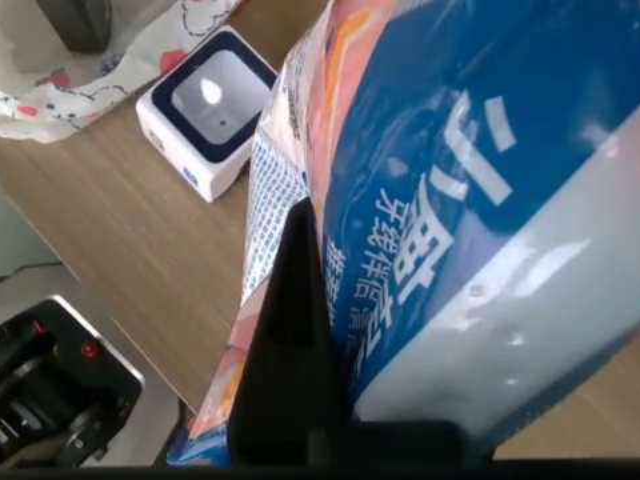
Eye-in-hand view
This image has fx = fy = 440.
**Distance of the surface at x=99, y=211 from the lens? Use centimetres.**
37.7 cm.

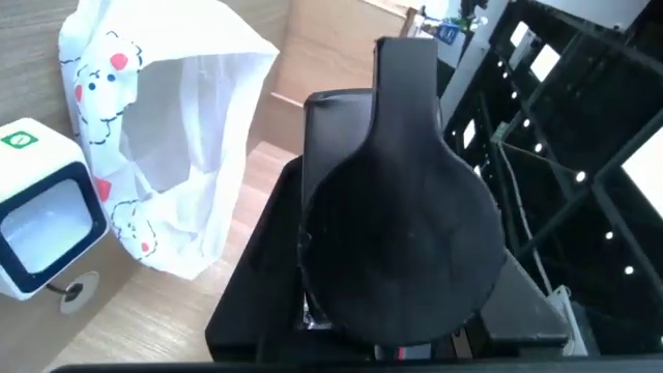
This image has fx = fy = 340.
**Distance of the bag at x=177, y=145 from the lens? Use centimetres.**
48.6 cm.

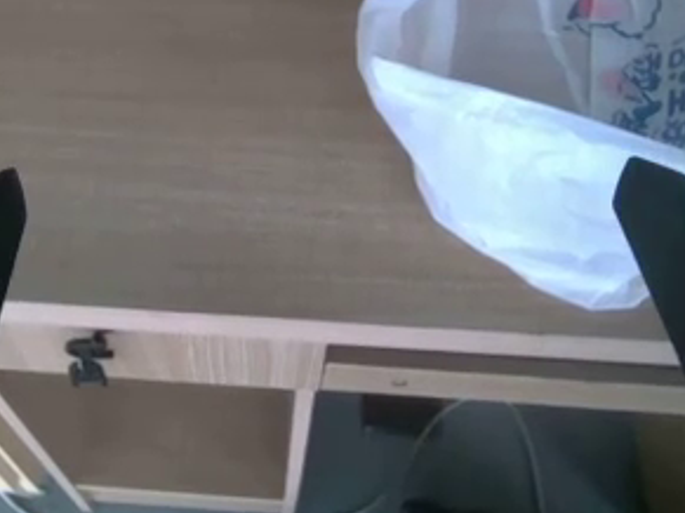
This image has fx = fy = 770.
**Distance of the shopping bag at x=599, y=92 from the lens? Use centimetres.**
56.3 cm.

